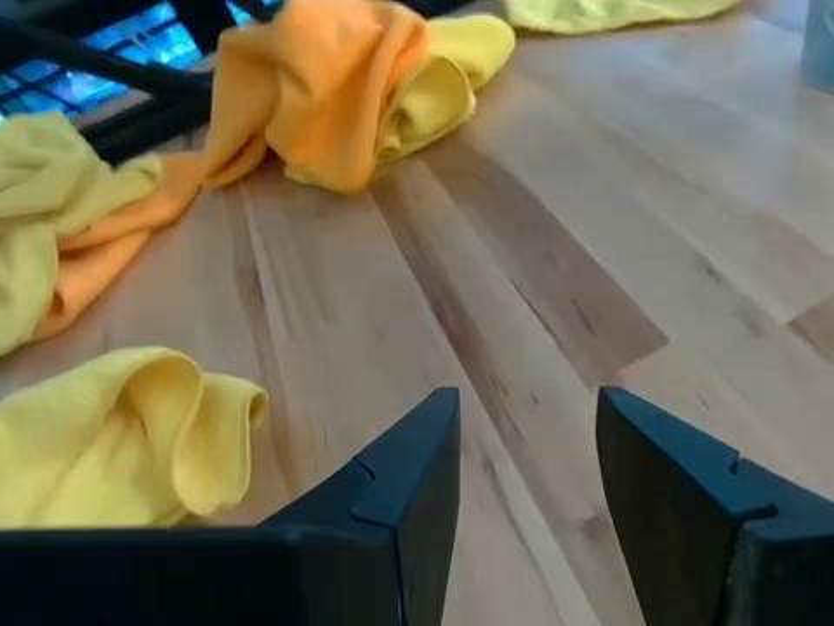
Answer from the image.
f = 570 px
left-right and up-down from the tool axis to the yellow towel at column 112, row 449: 0.181 m left, 0.093 m down
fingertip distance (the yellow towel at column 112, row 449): 0.238 m
